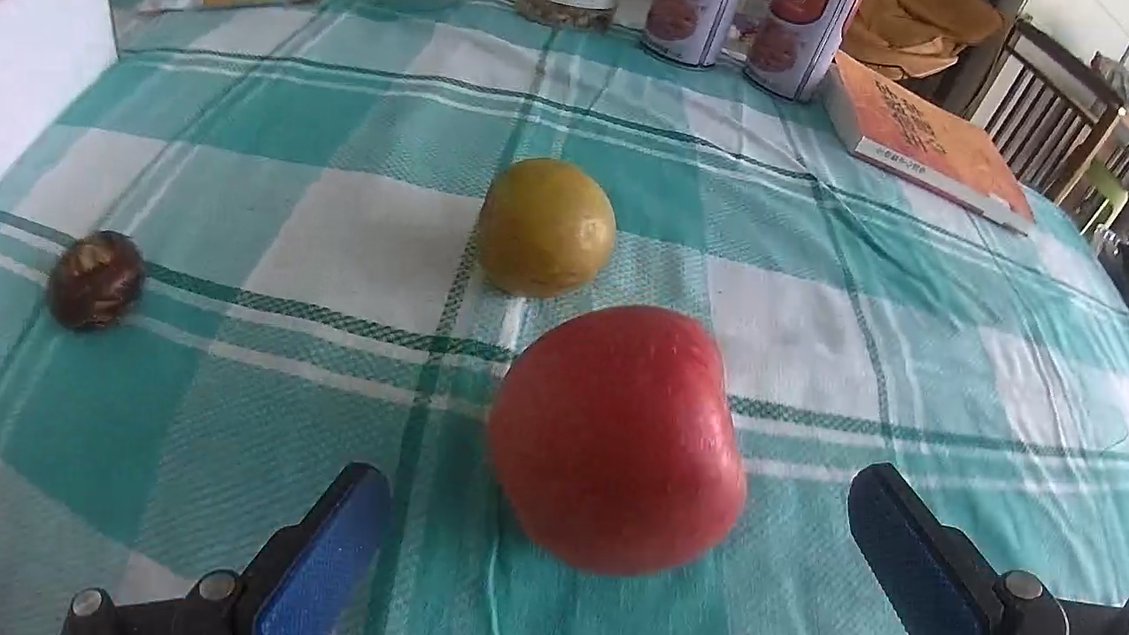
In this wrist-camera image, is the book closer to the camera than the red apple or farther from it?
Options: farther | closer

farther

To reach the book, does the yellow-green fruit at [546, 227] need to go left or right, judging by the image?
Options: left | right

right

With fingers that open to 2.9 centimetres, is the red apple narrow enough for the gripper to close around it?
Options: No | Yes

No

